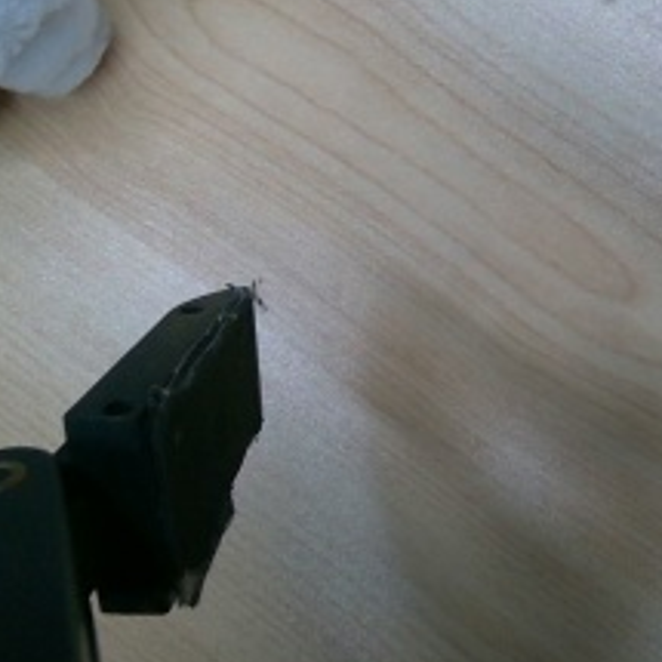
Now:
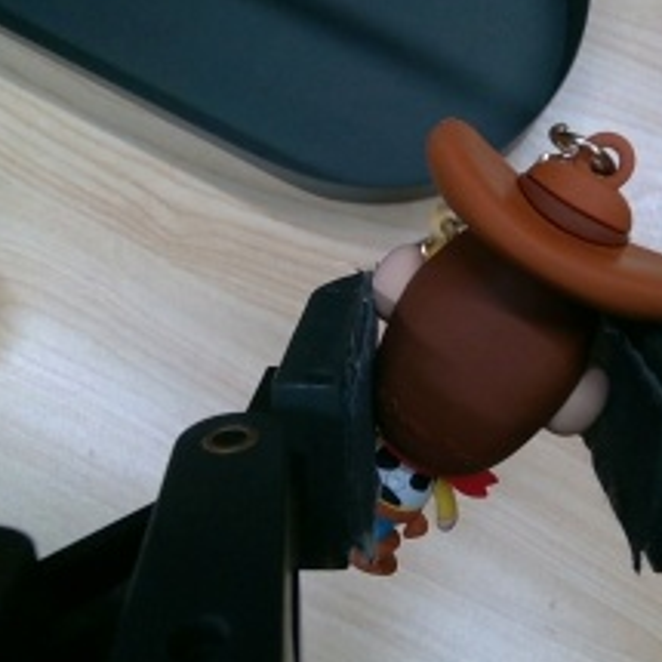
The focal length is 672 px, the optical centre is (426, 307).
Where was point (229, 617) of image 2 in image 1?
on the gripper
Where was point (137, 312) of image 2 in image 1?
[450, 18]
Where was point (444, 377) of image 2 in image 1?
moved
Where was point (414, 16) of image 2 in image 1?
out of view
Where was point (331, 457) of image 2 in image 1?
on the gripper
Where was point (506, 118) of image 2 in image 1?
out of view
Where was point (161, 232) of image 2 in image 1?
out of view
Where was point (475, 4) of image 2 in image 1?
out of view
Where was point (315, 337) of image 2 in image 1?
on the gripper
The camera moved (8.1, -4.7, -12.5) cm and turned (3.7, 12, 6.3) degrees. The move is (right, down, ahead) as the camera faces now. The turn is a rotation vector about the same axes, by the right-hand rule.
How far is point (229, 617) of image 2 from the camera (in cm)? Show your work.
In image 1: it moves with the camera, so can't triangulate
Depth: about 4.9 cm
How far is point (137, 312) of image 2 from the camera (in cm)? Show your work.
In image 1: (450, 18)
Lens distortion: small
Corrected for the turn = (450, 18) rotated by (-3.7, -12, -6.3) degrees = (280, 70)
Disparity in y = 70 - 312 = -242 px
Pixels from centre = 70 - 307 = -237 px
Depth = (focal length * move down - pixels from centre * move ahead) / disparity = (672 * (-4.7) - (-237) * (-12.5)) / (-242) = (-3158.4 - 2962.5) / (-242) = -6120.9 / (-242) = 25.3 cm
